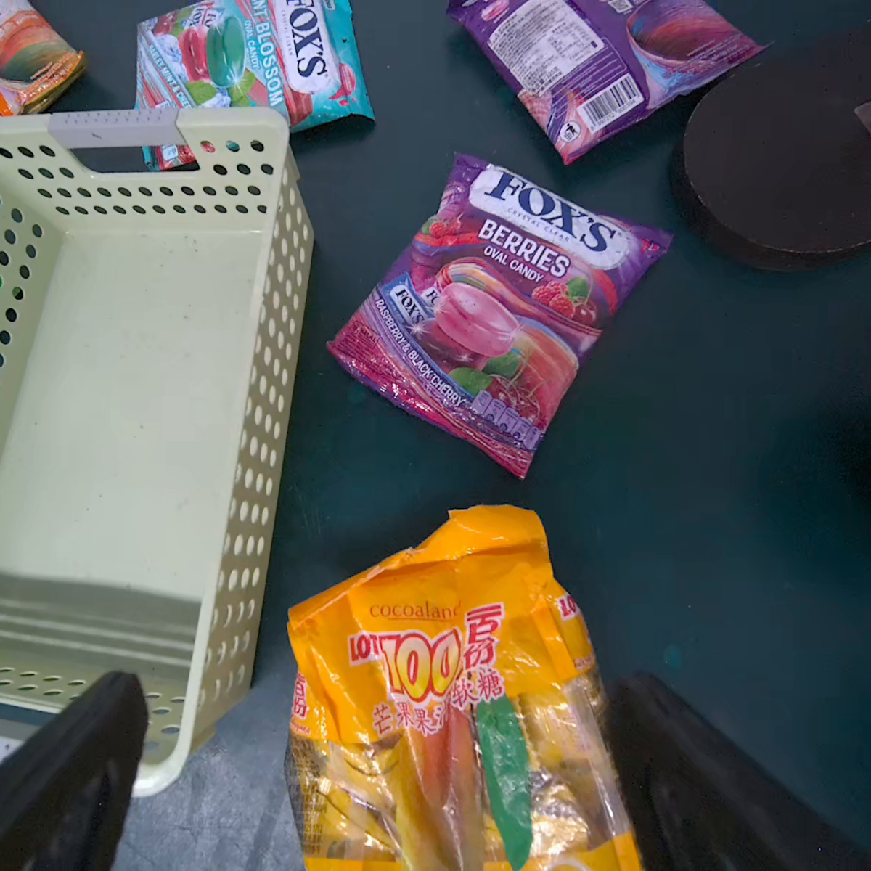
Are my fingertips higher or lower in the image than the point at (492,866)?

Higher.

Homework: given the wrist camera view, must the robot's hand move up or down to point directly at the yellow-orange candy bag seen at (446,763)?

Down.

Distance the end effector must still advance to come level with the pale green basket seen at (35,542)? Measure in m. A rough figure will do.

0.18 meters.

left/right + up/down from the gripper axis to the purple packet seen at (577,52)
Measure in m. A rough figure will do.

Right 0.13 meters, up 0.15 meters.

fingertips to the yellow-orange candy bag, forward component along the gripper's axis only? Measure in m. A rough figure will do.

0.06 meters.

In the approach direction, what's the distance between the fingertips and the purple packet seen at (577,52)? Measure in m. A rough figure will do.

0.33 meters.

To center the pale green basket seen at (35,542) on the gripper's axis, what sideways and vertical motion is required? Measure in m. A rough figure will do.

Left 0.21 meters, down 0.11 meters.

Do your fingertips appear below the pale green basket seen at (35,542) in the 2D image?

Yes.

